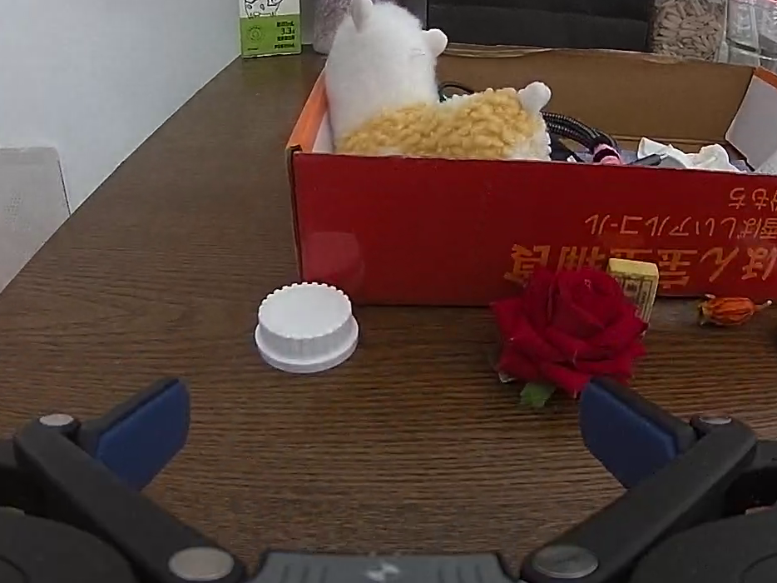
Input: In this image, would the white ribbed cap seen at (306, 326) be right or left of the red box seen at (556, 230)?
A: left
B: right
Output: A
Input: Do you think the white ribbed cap seen at (306, 326) is narrow enough for the gripper fingers if they open to 0.02 m?
A: Yes
B: No
Output: B
Input: For the white ribbed cap seen at (306, 326) to reach the red box seen at (556, 230), which vertical direction in the image does it need to move?
A: down
B: up
Output: B
